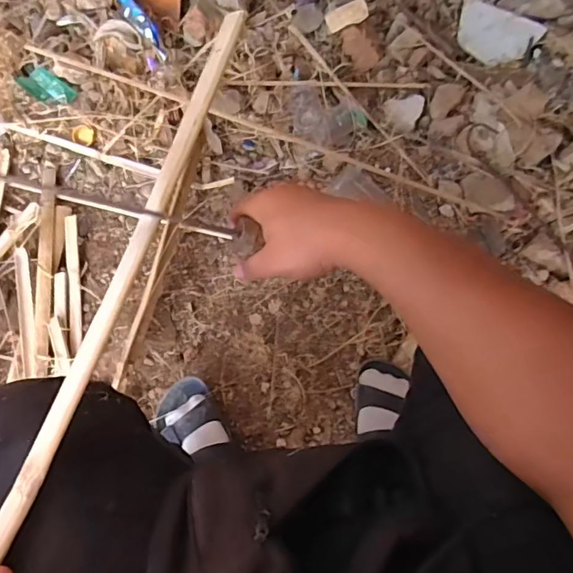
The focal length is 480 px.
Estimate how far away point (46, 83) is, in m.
0.928
